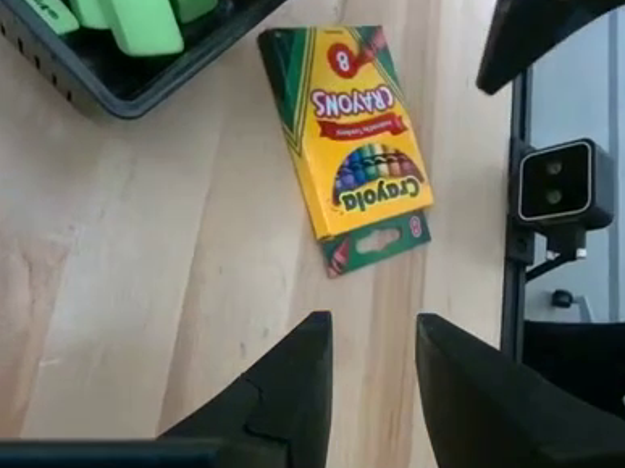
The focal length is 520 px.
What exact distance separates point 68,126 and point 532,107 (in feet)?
0.960

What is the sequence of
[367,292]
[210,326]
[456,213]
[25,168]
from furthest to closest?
[456,213] → [367,292] → [210,326] → [25,168]

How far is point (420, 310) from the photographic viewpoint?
0.267 metres

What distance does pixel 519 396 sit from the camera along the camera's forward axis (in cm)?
6.8

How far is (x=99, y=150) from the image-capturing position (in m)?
0.193

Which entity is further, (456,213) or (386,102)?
(456,213)

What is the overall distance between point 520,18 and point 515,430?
8.64 inches

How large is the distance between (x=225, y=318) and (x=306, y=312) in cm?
3.8

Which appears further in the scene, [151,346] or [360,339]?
[360,339]

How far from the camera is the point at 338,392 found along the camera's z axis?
0.233 metres

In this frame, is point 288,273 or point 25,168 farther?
point 288,273

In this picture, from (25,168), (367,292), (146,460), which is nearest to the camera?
(146,460)

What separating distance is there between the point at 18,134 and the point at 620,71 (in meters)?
2.555

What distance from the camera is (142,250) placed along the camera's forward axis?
0.643ft

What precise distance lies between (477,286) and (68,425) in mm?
214

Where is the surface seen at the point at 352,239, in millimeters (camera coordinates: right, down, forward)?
(19, 3, 248)

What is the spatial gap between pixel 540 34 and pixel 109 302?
21.4 cm

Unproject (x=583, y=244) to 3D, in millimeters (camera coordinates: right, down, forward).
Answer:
(152, 6, 287)

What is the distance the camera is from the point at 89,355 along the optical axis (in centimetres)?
18.1

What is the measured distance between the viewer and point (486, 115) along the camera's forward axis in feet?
1.054

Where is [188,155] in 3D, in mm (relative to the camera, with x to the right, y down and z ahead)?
(-50, -31, 211)

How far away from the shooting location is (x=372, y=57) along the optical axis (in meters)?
0.264

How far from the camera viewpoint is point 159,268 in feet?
0.650
